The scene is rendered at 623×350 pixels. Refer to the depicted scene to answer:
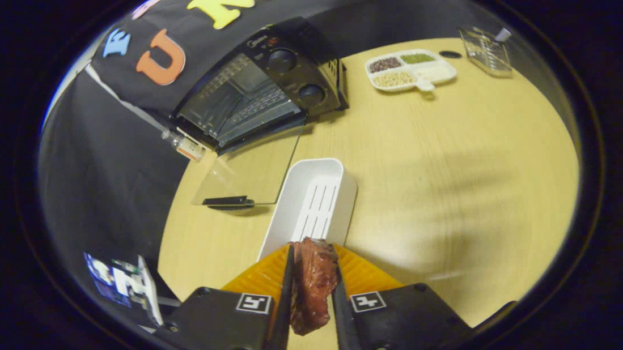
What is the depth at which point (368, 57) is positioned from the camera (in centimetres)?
35.9

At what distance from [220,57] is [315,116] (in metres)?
0.52

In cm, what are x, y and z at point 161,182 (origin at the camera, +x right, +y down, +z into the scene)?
(-68.3, 3.7, 61.7)

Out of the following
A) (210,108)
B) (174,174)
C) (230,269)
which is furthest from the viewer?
(174,174)

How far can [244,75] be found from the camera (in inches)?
16.98

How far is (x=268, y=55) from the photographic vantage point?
0.18 m

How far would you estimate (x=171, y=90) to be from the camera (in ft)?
1.81

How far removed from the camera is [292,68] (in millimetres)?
194

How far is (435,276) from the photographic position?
10.1 centimetres

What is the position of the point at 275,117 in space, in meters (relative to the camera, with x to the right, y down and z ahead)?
(-0.065, -0.120, 0.314)

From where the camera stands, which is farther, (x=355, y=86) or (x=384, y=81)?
(x=355, y=86)

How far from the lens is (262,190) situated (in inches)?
11.02

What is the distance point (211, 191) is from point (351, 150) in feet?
1.09

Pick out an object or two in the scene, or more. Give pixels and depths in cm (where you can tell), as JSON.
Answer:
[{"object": "oven", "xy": [260, 95], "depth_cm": 42.2}, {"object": "table", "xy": [453, 166], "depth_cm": 14.7}, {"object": "meat", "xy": [314, 282], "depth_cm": 8.7}, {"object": "white tray", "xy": [334, 186]}]

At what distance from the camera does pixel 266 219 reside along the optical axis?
0.24 m

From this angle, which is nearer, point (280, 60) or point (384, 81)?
point (280, 60)

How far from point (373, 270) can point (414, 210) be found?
0.281 feet

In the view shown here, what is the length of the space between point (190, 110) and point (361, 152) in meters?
0.39
